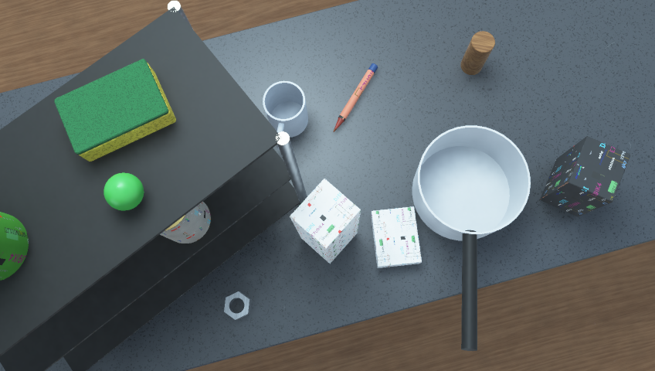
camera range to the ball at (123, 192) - 58 centimetres
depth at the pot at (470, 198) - 95 centimetres
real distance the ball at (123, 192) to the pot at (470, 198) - 58 centimetres
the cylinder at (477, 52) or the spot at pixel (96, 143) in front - the spot at pixel (96, 143)
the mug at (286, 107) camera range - 99 centimetres
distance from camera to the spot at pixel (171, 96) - 64 centimetres
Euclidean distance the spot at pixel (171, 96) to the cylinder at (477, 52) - 52 centimetres
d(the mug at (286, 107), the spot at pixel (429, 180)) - 28 centimetres
